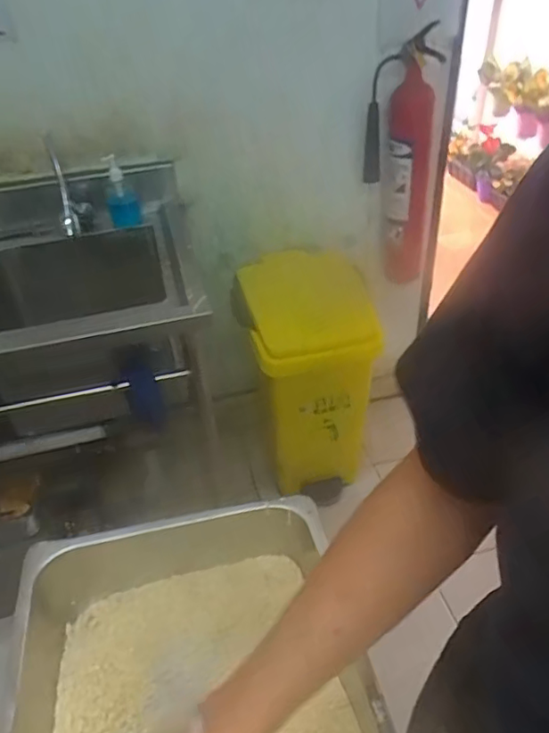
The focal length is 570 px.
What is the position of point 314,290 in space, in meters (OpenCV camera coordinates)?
(0.118, -0.226, 1.686)

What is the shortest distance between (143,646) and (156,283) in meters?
1.160

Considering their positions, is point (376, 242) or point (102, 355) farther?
point (376, 242)

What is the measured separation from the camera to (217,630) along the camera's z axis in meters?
0.640

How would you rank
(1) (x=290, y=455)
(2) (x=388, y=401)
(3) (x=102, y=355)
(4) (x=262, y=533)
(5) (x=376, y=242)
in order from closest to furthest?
(4) (x=262, y=533), (3) (x=102, y=355), (1) (x=290, y=455), (5) (x=376, y=242), (2) (x=388, y=401)

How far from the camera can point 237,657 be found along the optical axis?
2.037 ft

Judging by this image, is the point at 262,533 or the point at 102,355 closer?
the point at 262,533

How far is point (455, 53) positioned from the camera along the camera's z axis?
1.483m

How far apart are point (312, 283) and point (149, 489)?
762 millimetres

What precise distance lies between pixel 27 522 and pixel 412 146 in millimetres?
1349

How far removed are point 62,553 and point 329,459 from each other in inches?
43.09

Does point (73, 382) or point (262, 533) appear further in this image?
point (73, 382)

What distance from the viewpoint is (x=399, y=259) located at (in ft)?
5.535

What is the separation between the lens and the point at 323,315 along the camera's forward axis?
173.4 centimetres

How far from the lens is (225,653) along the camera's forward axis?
624mm

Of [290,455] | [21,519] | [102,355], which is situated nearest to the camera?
[102,355]

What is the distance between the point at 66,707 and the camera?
57.2cm

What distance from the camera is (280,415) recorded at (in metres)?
1.491

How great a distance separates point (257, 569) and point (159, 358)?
627 mm

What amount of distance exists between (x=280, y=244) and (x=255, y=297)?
0.898ft

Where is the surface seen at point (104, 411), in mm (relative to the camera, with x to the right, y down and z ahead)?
(-387, 103, 1293)

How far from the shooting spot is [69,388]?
3.803ft

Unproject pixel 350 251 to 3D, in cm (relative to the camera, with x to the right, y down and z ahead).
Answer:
(22.8, -34.5, 169.9)
